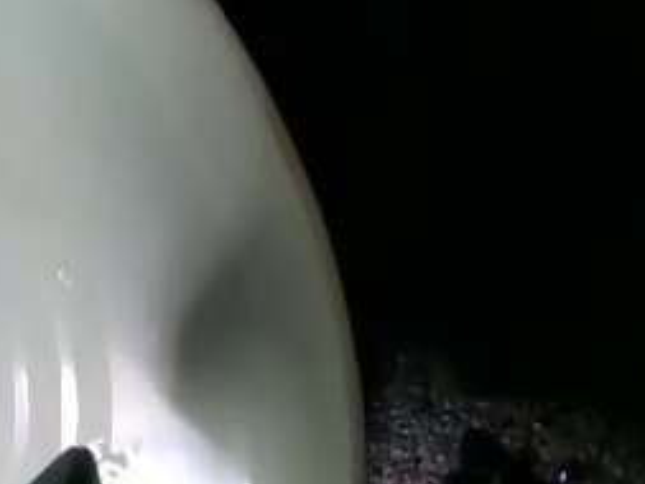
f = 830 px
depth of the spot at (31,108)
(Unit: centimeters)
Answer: 10.6 cm
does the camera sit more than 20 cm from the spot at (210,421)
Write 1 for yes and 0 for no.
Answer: 0
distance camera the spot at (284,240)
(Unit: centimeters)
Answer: 10.4 cm
